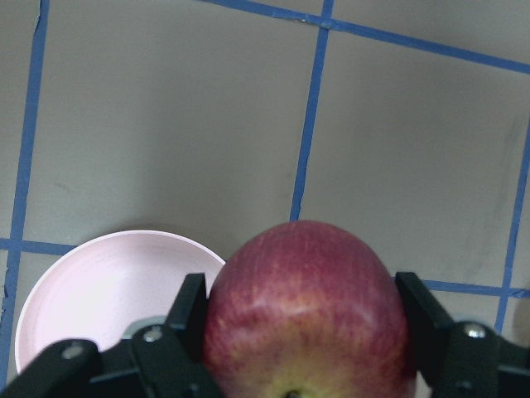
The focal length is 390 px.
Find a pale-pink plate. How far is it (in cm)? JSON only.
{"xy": [122, 278], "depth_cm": 34.4}
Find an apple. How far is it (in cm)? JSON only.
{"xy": [306, 321], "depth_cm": 11.4}
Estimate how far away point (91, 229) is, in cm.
34.1
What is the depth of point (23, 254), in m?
0.333
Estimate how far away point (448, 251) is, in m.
0.402
